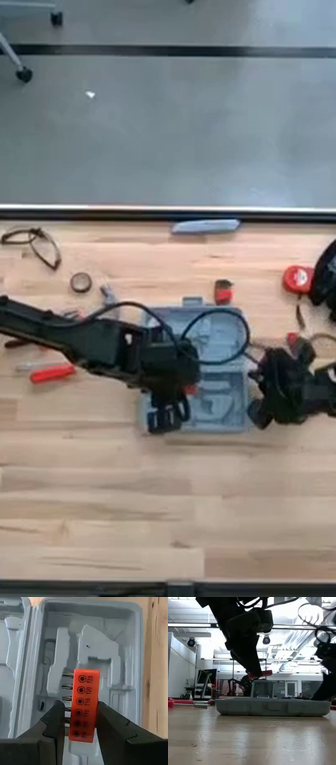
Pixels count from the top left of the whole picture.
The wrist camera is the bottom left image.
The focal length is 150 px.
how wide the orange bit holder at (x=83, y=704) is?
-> 0.016 m.
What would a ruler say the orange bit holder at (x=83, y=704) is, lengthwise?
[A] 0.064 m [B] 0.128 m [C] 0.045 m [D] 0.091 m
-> C
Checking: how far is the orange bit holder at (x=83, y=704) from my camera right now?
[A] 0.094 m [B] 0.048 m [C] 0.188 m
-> A
